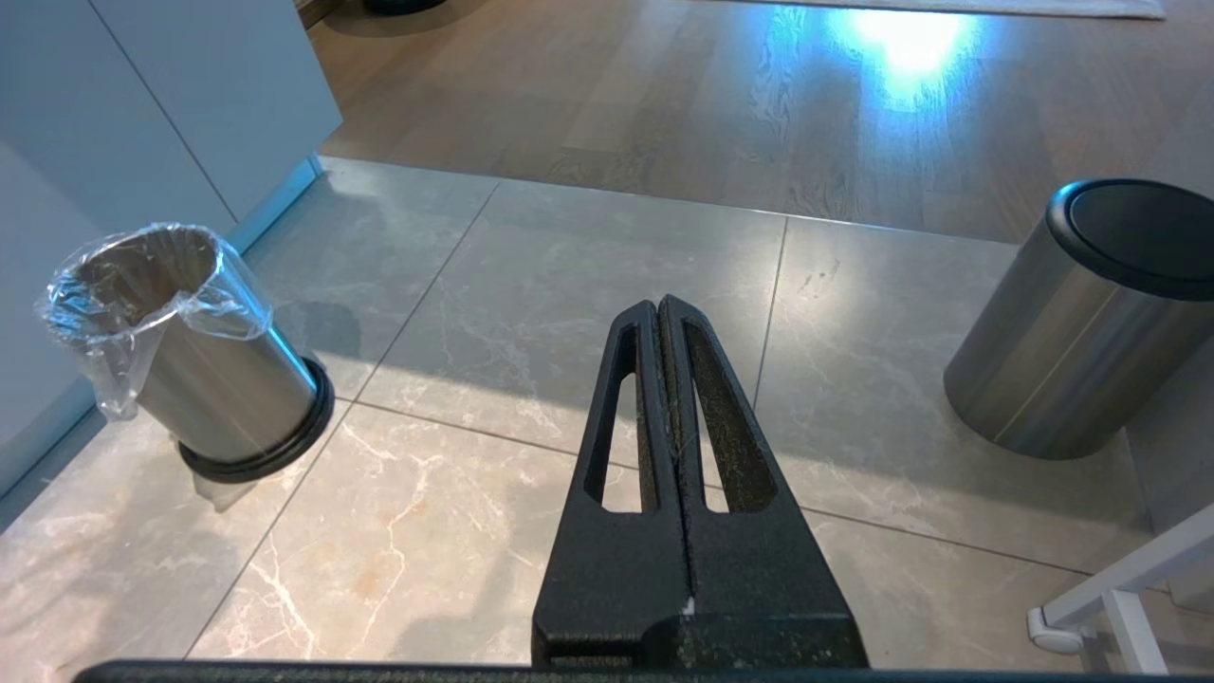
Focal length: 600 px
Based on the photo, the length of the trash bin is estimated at 36.6 cm.
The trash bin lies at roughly 69.7 cm from the camera.
